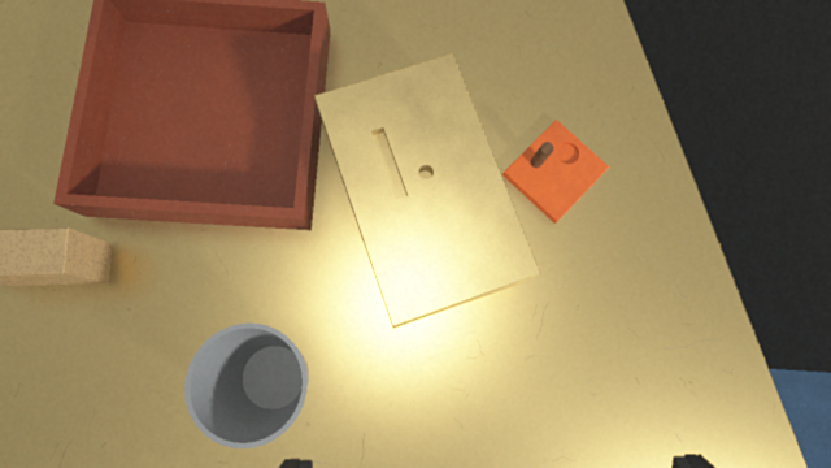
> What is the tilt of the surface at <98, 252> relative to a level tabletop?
approx. 90°
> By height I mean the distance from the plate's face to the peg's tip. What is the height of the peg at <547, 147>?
approx. 3 cm
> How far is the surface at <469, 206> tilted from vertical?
approx. 90°
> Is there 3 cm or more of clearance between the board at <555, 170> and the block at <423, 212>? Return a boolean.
false
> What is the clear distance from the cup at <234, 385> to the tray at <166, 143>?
approx. 8 cm
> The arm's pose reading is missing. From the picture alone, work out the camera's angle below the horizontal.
approx. 78°
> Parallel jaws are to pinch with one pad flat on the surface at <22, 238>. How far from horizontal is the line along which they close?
approx. 90°
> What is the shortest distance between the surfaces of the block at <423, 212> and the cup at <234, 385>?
approx. 6 cm
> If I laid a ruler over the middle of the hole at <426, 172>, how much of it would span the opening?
approx. 1 cm
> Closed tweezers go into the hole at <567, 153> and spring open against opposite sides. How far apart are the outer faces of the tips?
approx. 2 cm
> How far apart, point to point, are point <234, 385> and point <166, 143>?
approx. 19 cm
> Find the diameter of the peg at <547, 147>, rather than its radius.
approx. 1 cm
